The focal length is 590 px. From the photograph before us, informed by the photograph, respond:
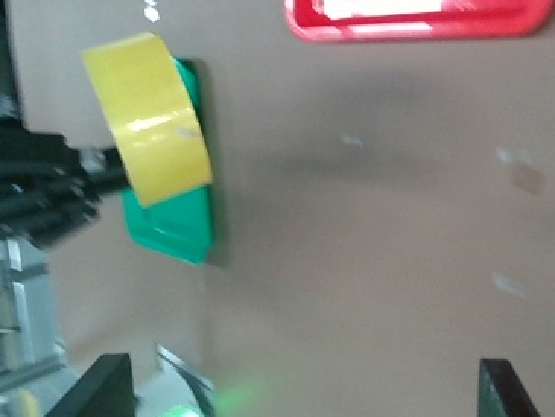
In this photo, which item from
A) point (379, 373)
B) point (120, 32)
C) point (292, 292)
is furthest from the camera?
point (120, 32)

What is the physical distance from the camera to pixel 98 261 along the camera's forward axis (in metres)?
1.391

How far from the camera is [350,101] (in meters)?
0.680

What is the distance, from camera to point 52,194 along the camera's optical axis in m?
0.469

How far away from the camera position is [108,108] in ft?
1.400

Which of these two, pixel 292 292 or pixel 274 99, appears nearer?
pixel 274 99

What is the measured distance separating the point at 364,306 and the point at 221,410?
0.465 m

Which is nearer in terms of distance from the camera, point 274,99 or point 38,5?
point 274,99

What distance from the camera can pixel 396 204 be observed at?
2.170 ft

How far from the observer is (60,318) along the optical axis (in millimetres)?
1688

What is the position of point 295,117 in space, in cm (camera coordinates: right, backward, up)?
(2.5, -76.1, 11.8)

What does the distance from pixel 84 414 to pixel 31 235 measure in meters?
0.377

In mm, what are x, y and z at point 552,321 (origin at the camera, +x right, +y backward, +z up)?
(261, -541, -108)

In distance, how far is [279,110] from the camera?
78.5 cm

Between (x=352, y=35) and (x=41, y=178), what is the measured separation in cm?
34.5

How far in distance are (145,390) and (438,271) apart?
0.731 meters

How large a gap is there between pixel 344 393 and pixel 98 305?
0.811 m

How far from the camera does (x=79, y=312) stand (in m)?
1.560

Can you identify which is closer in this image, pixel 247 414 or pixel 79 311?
pixel 247 414

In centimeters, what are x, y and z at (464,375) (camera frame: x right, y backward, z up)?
(20.5, -64.0, -18.2)

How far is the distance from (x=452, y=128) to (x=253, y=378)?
577mm

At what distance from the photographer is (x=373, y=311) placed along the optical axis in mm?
730

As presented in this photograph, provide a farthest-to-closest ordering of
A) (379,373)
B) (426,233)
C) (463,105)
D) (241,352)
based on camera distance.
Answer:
(241,352) → (379,373) → (426,233) → (463,105)
